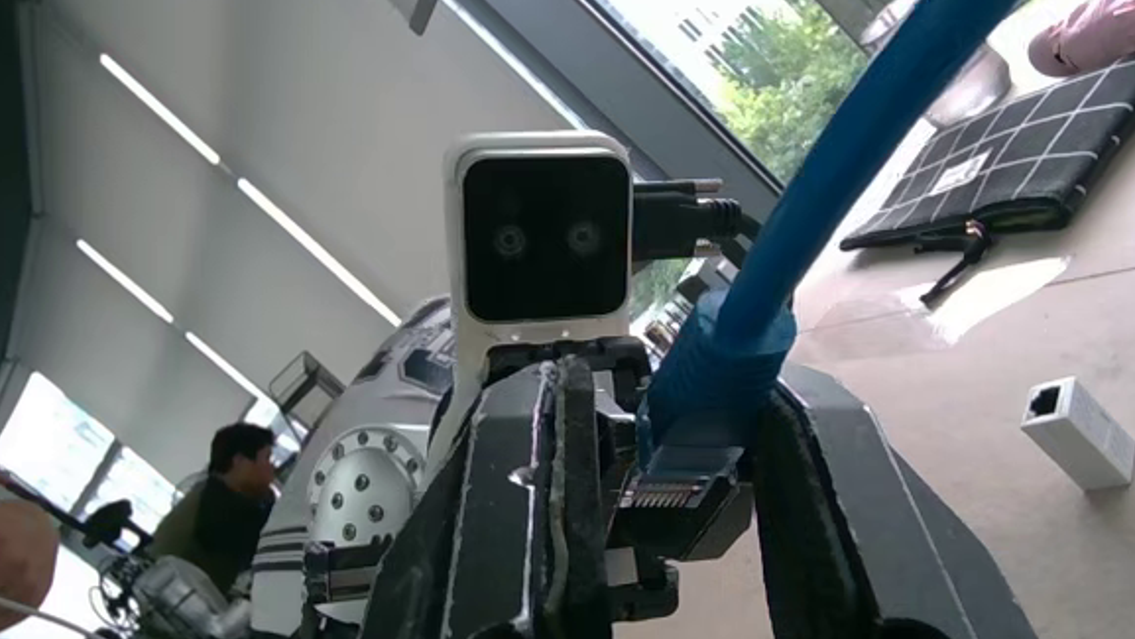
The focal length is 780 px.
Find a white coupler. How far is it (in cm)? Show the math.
Position in the image: (1080, 433)
Endpoints: (1056, 461), (1106, 411)
Size in pixels = √((1106 − 1056)² + (461 − 411)²) = 71 px
True size ≈ 2.4 cm
Depth = focal length × true size ÷ size in pixels = 780 × 2.4 ÷ 71 = 26.4 cm
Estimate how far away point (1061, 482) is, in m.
0.272
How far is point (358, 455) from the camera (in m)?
0.266
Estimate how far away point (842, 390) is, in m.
0.082
